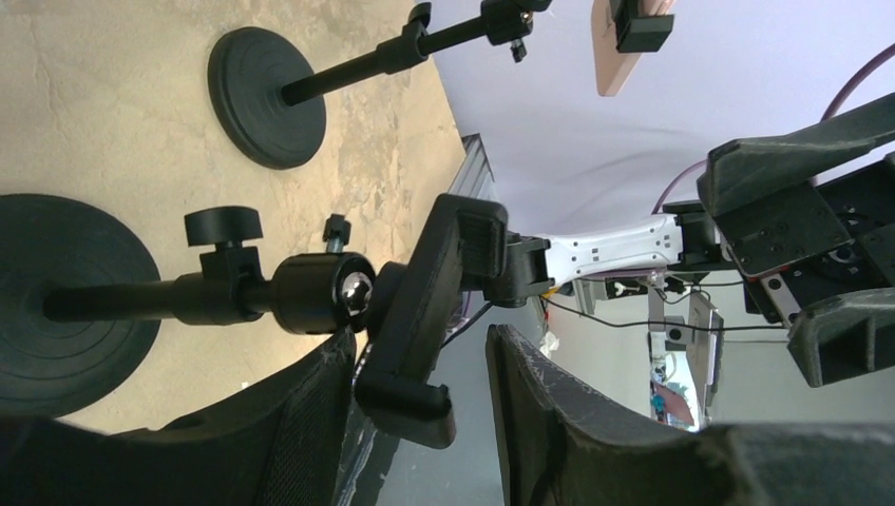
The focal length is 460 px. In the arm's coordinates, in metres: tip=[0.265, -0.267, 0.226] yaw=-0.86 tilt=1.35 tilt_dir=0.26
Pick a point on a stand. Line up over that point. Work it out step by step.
Stand: at (268, 90)
Spot straight below the gripper: (98, 344)
Offset right in the image ≈ 0.084 m
Offset up in the image ≈ 0.200 m
Image right, in the arm's axes = (cos(yaw), sin(yaw)) = (cos(-0.86), sin(-0.86)) = (0.652, -0.758)
Image up, in the arm's axes = (-sin(yaw), cos(yaw)) = (0.758, 0.652)
Move = offset right * image right + offset up * image up = 0.084 * (0.652, -0.758) + 0.200 * (0.758, 0.652) = (0.206, 0.067) m
New position = tip + move = (0.265, -0.267) + (0.206, 0.067) = (0.471, -0.200) m
Distance to move = sqrt(0.206^2 + 0.067^2) = 0.217 m
Lined up before moving (within 0.02 m)? 0.217 >= 0.02, so no
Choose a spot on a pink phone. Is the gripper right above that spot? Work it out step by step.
Pink phone: at (616, 63)
Spot straight below the gripper: (98, 344)
Offset right in the image ≈ 0.137 m
Offset up in the image ≈ 0.176 m
Image right, in the arm's axes = (cos(yaw), sin(yaw)) = (cos(-0.86), sin(-0.86)) = (0.652, -0.758)
Image up, in the arm's axes = (-sin(yaw), cos(yaw)) = (0.758, 0.652)
Move = offset right * image right + offset up * image up = 0.137 * (0.652, -0.758) + 0.176 * (0.758, 0.652) = (0.223, 0.011) m
New position = tip + move = (0.265, -0.267) + (0.223, 0.011) = (0.488, -0.256) m
Distance to move = sqrt(0.223^2 + 0.011^2) = 0.223 m
Lined up (within 0.02 m)? 0.223 >= 0.02, so no
